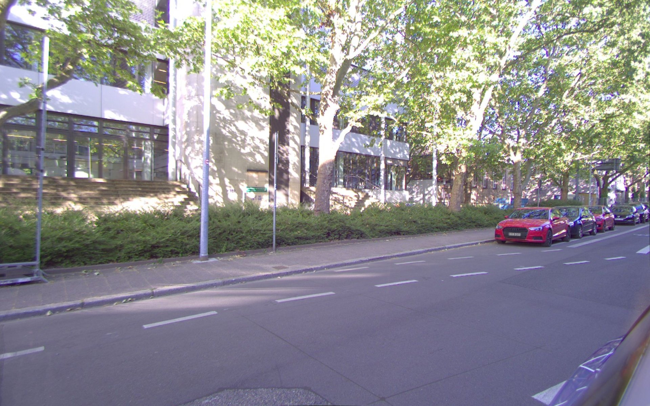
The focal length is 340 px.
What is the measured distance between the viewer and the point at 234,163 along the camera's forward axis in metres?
17.3

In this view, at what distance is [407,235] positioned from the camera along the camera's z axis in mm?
13371

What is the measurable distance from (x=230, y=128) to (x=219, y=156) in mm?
1515

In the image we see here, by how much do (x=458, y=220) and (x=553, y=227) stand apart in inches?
159

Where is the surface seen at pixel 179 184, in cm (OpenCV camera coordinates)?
(-669, -68, 1599)

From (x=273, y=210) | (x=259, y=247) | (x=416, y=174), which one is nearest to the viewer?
(x=259, y=247)

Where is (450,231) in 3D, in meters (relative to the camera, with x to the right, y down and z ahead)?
(5.90, 1.44, 15.31)

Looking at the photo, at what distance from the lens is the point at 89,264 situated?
22.1 ft

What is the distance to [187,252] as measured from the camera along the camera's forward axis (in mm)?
8051

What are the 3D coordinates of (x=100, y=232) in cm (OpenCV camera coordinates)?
(-497, 72, 758)

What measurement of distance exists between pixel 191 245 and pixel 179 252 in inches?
12.1

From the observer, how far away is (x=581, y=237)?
1480cm

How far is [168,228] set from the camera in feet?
27.4

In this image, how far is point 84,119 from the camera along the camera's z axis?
20.9m

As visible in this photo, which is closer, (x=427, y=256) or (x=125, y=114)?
(x=427, y=256)

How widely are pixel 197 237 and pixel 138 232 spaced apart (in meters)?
1.32

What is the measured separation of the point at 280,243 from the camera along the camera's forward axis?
974cm

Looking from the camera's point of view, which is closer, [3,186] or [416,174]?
[3,186]

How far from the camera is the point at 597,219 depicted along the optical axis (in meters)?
18.5

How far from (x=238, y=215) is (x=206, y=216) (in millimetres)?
871

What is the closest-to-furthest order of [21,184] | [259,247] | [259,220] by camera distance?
[259,247] < [259,220] < [21,184]

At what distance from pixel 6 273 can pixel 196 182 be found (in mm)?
11091

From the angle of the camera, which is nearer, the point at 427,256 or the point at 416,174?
the point at 427,256
